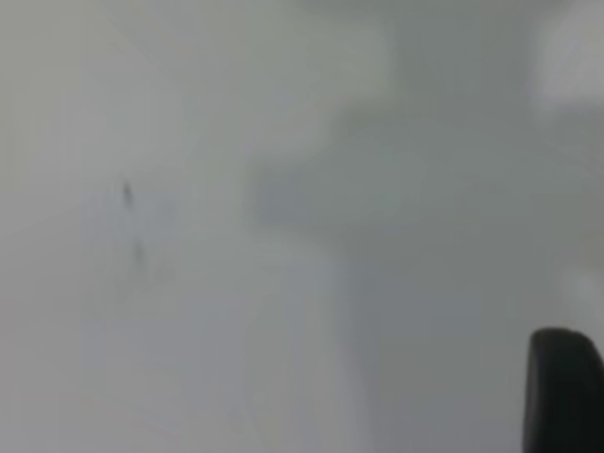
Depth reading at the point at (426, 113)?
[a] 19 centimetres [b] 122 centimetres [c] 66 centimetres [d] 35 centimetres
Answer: d
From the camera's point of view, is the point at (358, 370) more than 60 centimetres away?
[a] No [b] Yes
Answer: a
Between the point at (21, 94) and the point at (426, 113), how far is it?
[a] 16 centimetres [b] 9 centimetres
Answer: a
